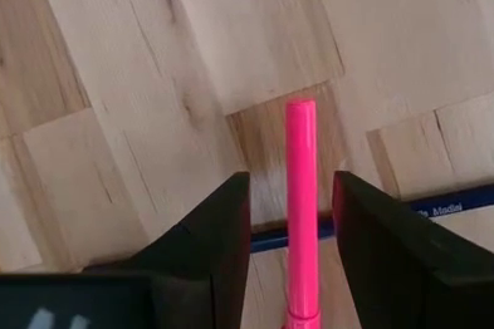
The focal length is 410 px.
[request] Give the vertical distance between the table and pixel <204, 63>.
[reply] It's 0.0 centimeters up.
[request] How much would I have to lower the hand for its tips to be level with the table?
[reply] The tips are 3.5 centimeters up.
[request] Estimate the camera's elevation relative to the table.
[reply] It's 14.0 centimeters up.
